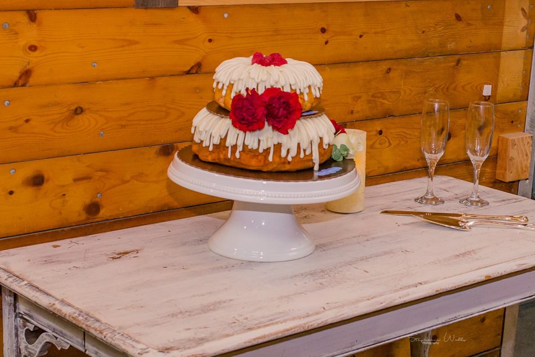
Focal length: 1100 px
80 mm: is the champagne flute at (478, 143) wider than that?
No
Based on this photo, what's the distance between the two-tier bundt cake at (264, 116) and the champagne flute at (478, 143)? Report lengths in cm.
60.3 cm
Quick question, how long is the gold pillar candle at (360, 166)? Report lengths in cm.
16.9 cm
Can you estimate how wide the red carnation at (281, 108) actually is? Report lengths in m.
0.075 m
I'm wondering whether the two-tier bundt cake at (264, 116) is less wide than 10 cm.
No
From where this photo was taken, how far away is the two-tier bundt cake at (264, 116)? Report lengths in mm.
1879 mm
